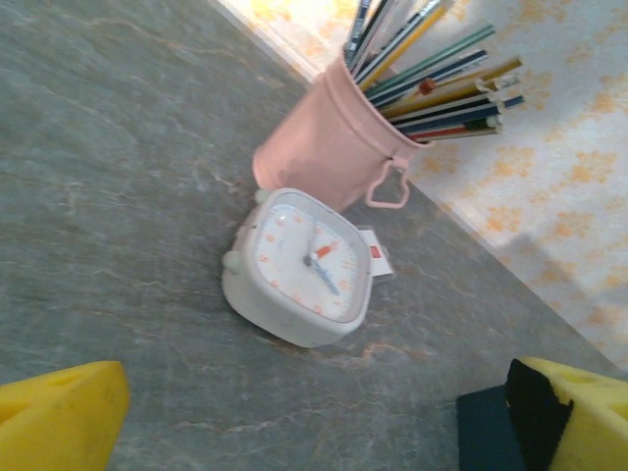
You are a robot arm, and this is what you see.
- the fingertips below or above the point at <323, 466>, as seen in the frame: above
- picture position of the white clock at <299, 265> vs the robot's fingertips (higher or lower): higher
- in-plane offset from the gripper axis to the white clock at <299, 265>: 9 millimetres to the left, 51 millimetres down
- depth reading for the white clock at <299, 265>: 244 millimetres
